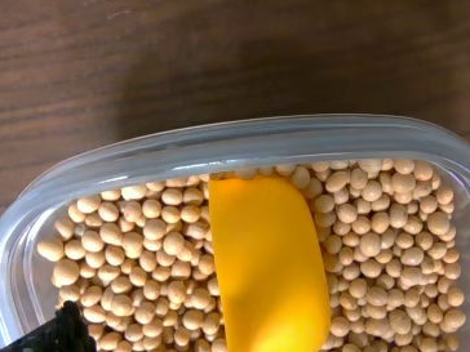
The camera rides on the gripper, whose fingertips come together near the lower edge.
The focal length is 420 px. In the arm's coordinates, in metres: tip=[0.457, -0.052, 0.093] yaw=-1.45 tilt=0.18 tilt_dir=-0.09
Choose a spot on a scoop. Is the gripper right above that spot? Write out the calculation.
Scoop: at (266, 244)
Going straight down, the gripper lands at: (282, 265)
Gap right in the picture ≈ -0.004 m
Gap up in the picture ≈ 0.007 m
Picture right, in the arm's axes = (cos(yaw), sin(yaw)) = (cos(-1.45), sin(-1.45)) = (0.121, -0.993)
Picture up, in the arm's axes = (-sin(yaw), cos(yaw)) = (0.993, 0.121)
Move = gap right * picture right + gap up * picture up = -0.004 * (0.121, -0.993) + 0.007 * (0.993, 0.121) = (0.006, 0.005) m
Target = tip + move = (0.457, -0.052) + (0.006, 0.005) = (0.463, -0.047) m
Length of the move = sqrt(0.006^2 + 0.005^2) = 0.008 m
Lined up (within 0.02 m)? 0.008 < 0.02, so yes
